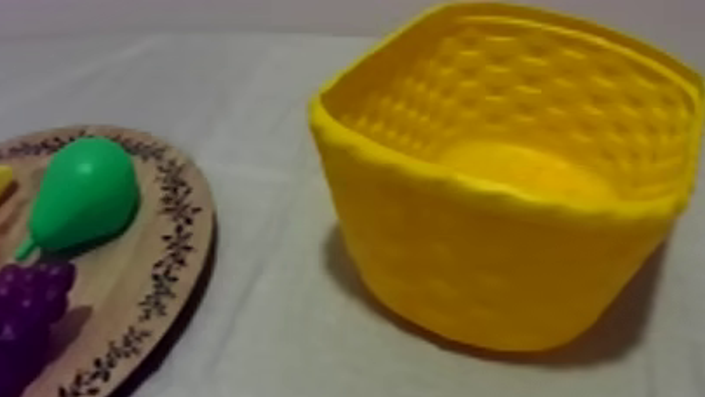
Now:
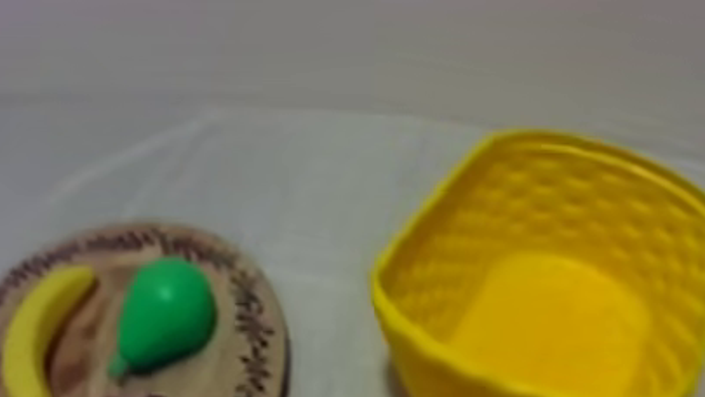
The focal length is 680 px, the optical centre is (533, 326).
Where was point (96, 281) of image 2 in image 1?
[15, 182]
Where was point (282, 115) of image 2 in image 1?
[222, 41]
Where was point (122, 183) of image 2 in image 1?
[53, 102]
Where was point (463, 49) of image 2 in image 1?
out of view
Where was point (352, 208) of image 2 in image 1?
[292, 111]
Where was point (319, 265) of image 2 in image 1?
[254, 158]
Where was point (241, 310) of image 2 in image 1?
[166, 194]
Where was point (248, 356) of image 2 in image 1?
[170, 234]
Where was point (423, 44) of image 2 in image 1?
out of view
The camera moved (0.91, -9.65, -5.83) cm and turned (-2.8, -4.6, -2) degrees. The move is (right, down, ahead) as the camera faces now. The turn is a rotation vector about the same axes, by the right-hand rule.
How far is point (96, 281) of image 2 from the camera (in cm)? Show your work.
Same point in image 1: (15, 182)
Lens distortion: too large to triangulate
Depth by eye ≈ 45.0 cm
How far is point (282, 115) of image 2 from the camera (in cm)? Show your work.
Same point in image 1: (222, 41)
Lens distortion: too large to triangulate
Depth by eye ≈ 61.3 cm
